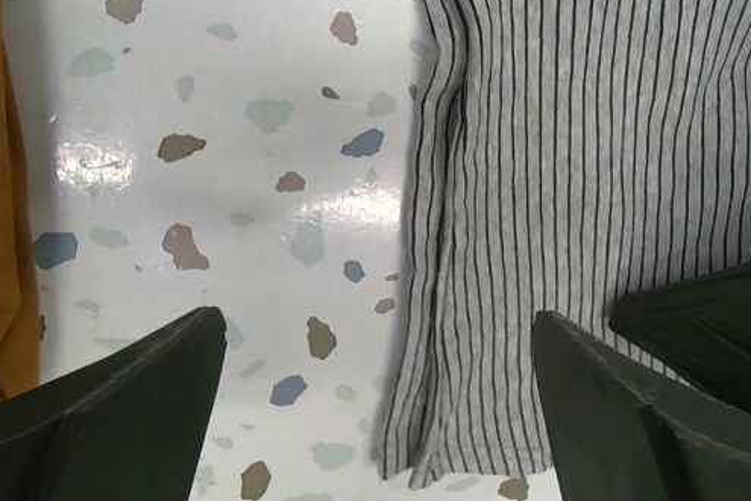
<question>Is the closest approach of the TCP's axis to the striped fabric at [637, 8] within 4.3 centimeters?</question>
<answer>no</answer>
<question>How much approach distance remains between the fingertips and the striped fabric at [637, 8]? Use cm.</question>
<answer>12.1 centimeters</answer>
